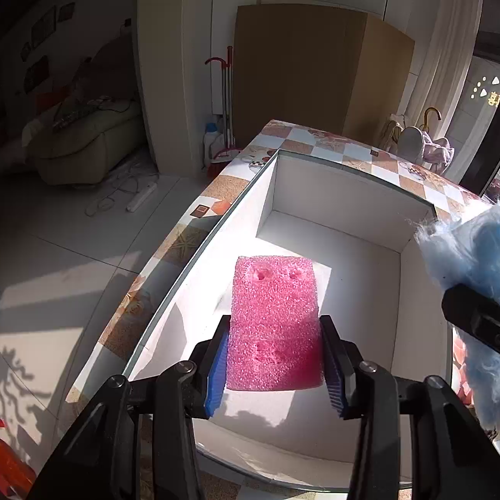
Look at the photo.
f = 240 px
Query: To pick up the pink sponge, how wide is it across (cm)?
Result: 4.2 cm
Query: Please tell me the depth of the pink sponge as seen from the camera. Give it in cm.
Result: 10.3 cm
